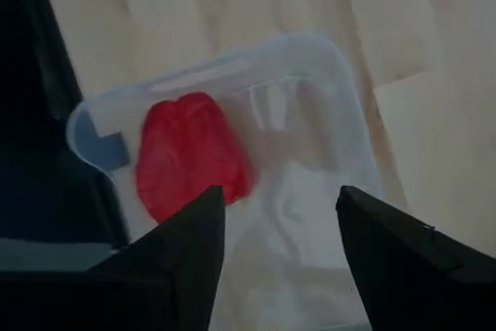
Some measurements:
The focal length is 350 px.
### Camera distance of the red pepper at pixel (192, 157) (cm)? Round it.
18 centimetres

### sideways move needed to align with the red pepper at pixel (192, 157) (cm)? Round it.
4 centimetres left

